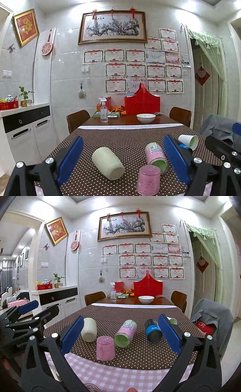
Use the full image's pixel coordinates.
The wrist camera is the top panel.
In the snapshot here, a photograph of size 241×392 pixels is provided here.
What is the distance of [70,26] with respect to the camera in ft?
4.69

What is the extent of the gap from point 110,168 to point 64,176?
25.1 cm

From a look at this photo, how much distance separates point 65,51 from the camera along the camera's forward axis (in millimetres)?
1453

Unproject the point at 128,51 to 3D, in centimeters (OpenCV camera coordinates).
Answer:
(10.4, -62.2, 146.9)

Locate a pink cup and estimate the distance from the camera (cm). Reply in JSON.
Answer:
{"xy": [148, 180], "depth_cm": 21.7}

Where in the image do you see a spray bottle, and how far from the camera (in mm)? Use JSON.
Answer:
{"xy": [103, 109], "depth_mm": 1019}

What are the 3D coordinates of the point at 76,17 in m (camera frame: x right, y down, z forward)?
(-0.704, -1.296, 1.421)

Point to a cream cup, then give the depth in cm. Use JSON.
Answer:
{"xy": [108, 163], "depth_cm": 29.0}

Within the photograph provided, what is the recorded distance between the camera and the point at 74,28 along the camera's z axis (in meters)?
1.43

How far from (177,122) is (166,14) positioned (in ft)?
5.57

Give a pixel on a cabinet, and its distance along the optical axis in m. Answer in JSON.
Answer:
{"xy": [26, 130], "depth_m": 0.895}

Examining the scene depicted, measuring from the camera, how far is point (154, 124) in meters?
0.89

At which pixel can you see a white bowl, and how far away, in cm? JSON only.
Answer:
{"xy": [146, 118], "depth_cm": 91.1}

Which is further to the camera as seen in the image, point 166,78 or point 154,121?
point 166,78

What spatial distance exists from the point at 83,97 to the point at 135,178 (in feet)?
4.38

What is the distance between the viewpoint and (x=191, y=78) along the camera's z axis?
4.905 feet

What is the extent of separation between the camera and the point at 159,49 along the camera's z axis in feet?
4.82

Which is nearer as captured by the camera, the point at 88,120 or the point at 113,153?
the point at 113,153

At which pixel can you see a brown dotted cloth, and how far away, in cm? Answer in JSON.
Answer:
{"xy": [122, 141], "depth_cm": 58.3}

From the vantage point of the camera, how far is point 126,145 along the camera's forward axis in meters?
0.54

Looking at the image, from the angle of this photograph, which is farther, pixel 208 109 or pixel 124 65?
pixel 208 109

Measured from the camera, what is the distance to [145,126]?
2.697 ft

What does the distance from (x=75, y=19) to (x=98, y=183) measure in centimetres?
199.4
